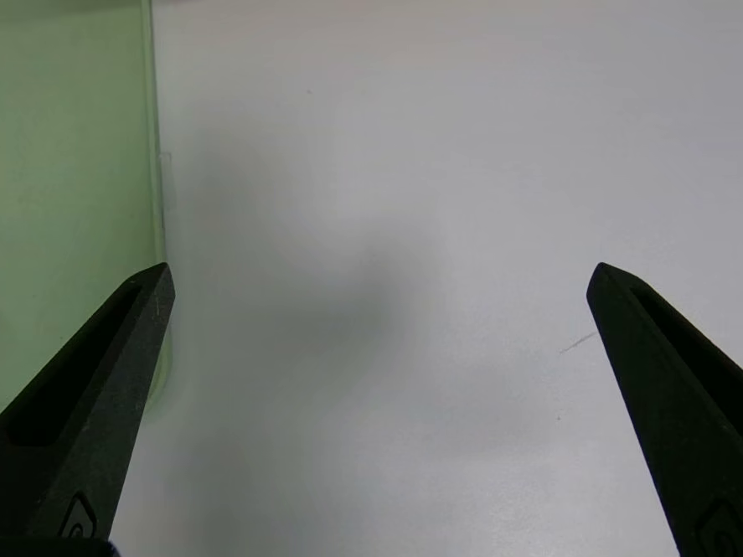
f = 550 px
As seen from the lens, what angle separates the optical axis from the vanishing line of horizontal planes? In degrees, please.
Approx. 81 degrees.
